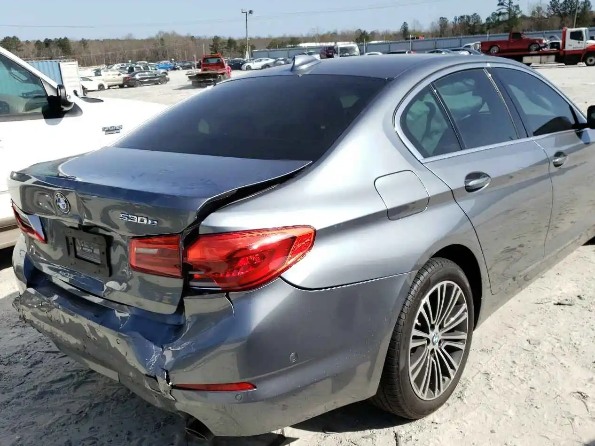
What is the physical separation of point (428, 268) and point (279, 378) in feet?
2.85

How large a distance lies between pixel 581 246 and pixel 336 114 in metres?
3.24

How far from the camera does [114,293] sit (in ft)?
7.51

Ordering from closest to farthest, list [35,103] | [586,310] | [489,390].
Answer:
[489,390]
[586,310]
[35,103]

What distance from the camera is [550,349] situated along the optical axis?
10.6 feet

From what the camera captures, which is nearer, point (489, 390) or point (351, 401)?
point (351, 401)

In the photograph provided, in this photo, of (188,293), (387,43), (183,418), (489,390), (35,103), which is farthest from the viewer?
(387,43)

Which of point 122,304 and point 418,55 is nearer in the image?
point 122,304

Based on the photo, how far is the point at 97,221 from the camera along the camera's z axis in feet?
7.35

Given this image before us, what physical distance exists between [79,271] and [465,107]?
210 centimetres

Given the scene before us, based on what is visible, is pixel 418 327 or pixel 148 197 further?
pixel 418 327

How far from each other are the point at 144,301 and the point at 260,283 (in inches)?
19.5

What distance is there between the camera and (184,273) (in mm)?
2028

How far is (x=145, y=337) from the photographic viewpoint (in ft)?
6.94

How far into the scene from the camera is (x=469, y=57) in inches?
133

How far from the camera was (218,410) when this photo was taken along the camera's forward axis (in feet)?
6.75

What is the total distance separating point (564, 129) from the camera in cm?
374

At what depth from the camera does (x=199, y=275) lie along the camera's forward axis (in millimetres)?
2007

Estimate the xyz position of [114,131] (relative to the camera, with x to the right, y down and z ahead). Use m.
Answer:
(-1.80, -0.90, 5.69)

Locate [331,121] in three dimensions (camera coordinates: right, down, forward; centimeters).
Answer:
(15, -46, 257)

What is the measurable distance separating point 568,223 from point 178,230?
284cm

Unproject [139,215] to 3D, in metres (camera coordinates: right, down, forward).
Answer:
(-0.57, -0.03, 2.07)

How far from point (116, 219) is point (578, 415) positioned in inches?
88.9
